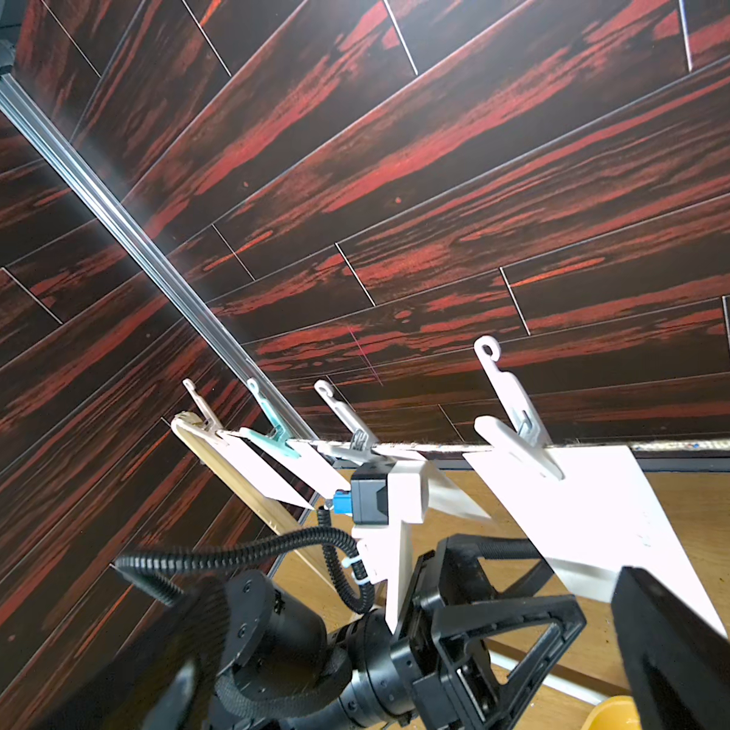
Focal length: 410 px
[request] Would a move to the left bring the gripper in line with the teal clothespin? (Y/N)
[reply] Y
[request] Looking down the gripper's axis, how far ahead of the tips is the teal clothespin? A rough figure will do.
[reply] 9 inches or so.
